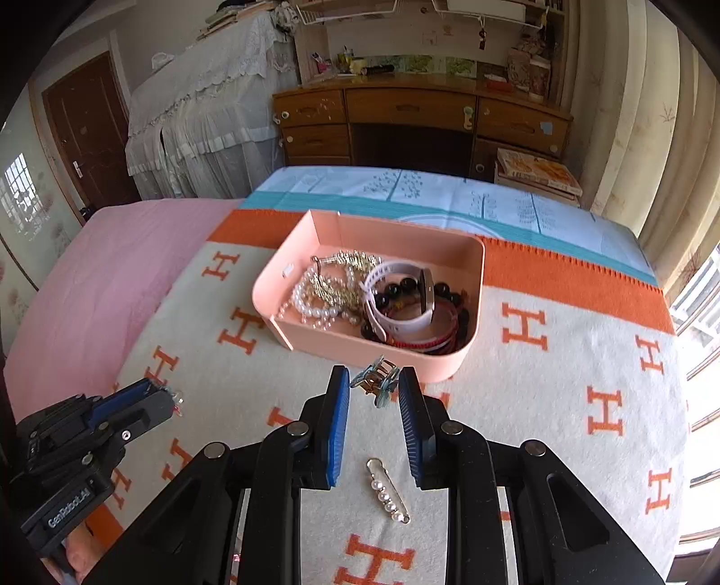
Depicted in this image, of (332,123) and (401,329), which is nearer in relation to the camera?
(401,329)

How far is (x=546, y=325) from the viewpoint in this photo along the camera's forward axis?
225 mm

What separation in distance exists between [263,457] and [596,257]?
1.322ft

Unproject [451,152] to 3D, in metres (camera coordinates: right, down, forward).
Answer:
(0.337, -0.672, 1.006)

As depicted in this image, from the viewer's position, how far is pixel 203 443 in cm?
18.4

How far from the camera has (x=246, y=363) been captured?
229 millimetres

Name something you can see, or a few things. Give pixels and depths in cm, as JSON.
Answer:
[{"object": "pearl safety-pin brooch", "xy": [388, 489], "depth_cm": 16.1}, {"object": "wooden desk", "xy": [419, 122], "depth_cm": 84.4}, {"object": "white watch", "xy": [401, 296], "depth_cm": 25.0}, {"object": "matching blue-flower earring", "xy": [375, 384], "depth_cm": 12.4}, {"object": "pink tray", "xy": [315, 343], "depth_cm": 20.6}]

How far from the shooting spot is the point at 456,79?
87.7 centimetres

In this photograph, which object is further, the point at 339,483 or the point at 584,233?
the point at 584,233

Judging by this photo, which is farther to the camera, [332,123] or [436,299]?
[332,123]

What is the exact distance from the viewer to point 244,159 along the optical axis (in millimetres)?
1102

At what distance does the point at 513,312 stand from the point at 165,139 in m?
1.903

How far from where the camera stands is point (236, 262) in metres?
0.311

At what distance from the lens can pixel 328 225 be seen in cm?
28.1

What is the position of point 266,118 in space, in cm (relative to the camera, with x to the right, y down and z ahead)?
(-50.5, -91.0, 100.6)

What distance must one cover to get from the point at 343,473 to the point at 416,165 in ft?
4.229

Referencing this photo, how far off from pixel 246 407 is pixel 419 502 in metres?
0.155

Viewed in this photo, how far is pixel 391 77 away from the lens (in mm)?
884
